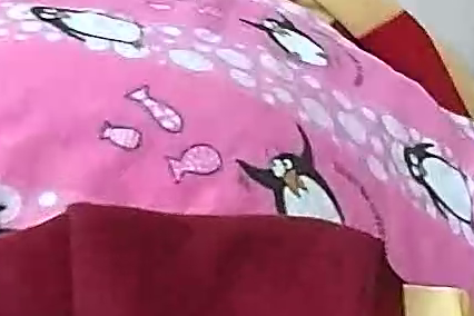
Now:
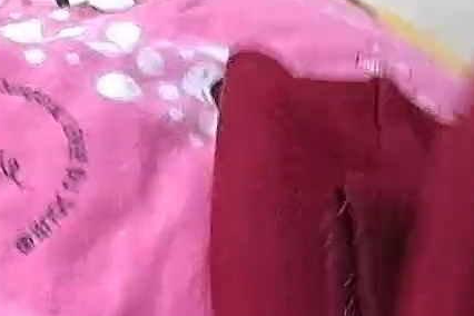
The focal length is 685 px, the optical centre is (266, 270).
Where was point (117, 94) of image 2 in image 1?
out of view
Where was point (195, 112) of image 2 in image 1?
out of view
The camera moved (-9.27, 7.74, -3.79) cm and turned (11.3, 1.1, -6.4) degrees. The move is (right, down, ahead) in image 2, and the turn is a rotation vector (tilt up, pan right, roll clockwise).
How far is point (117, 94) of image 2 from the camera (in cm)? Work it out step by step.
Same point in image 1: out of view, so can't triangulate
Depth: about 18.4 cm
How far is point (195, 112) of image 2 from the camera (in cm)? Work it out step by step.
Same point in image 1: out of view, so can't triangulate
Depth: about 19.9 cm
